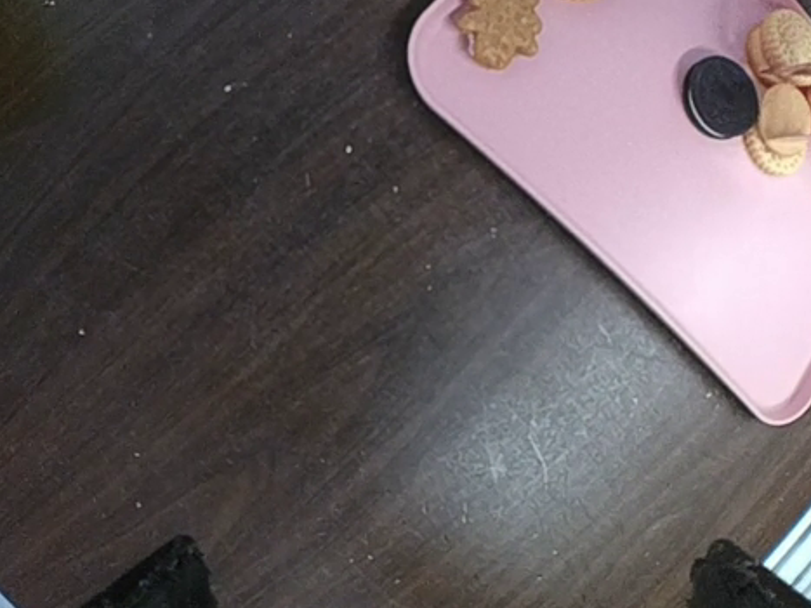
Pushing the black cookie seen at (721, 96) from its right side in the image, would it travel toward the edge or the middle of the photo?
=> the middle
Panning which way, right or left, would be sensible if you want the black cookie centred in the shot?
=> right
